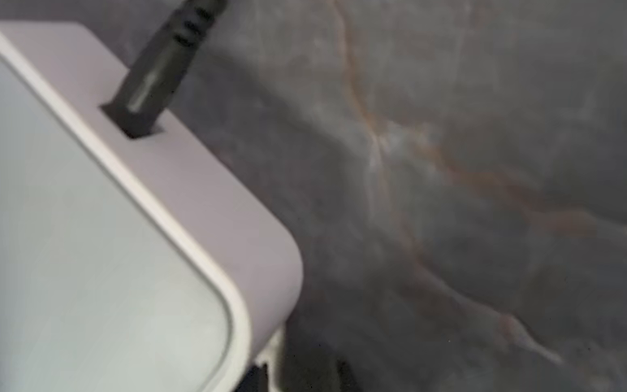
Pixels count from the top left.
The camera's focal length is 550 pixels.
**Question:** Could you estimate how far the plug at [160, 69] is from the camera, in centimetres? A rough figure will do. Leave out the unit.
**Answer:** 9

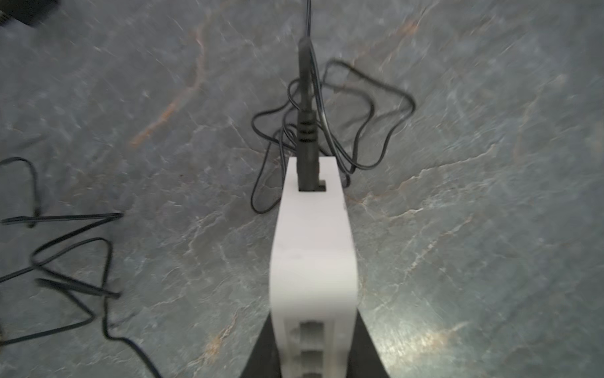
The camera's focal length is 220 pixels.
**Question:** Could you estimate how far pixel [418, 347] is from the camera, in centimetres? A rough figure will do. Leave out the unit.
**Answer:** 16

